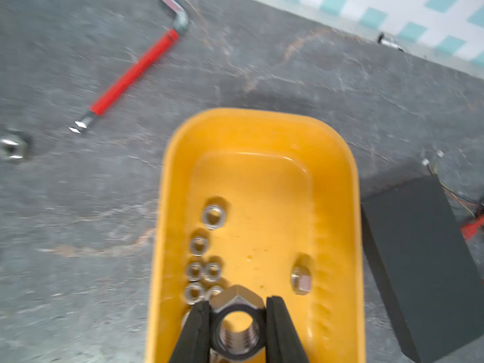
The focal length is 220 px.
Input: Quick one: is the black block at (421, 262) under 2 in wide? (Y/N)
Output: N
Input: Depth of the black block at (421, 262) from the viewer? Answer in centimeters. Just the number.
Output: 23.4
